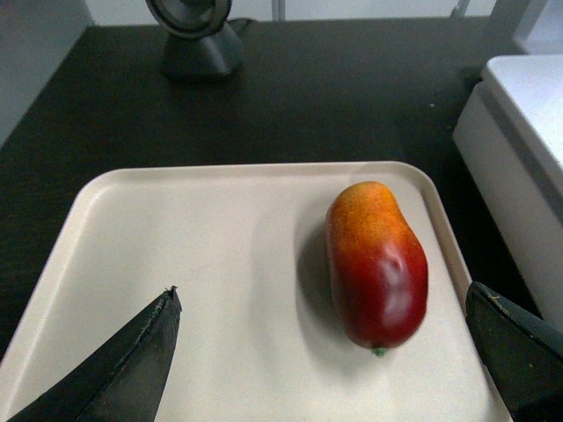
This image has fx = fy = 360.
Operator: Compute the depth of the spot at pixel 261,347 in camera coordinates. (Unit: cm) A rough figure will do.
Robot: ~23cm
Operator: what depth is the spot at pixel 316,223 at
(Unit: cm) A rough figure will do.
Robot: ~28cm
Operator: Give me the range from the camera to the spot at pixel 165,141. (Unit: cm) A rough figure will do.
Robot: ~36cm
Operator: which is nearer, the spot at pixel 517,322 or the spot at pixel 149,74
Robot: the spot at pixel 517,322
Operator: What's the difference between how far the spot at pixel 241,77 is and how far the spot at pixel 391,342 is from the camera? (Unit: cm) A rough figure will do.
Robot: ~24cm
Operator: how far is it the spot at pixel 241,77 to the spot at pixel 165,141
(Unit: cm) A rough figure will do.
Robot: ~14cm
